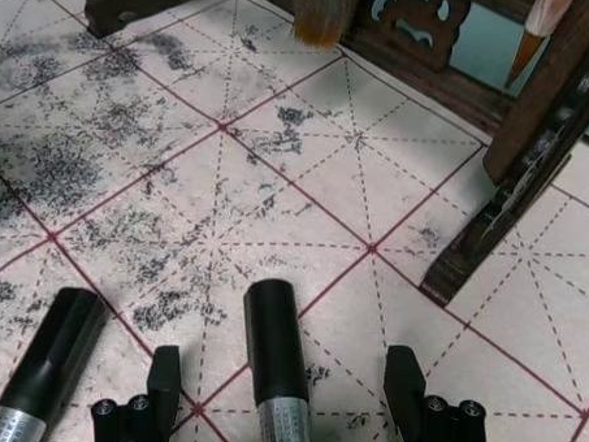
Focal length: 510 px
pixel column 102, row 13 depth (from camera) (meters)	0.302
depth of pixel column 492, row 151 (meters)	0.216
marker position in the image	column 278, row 390
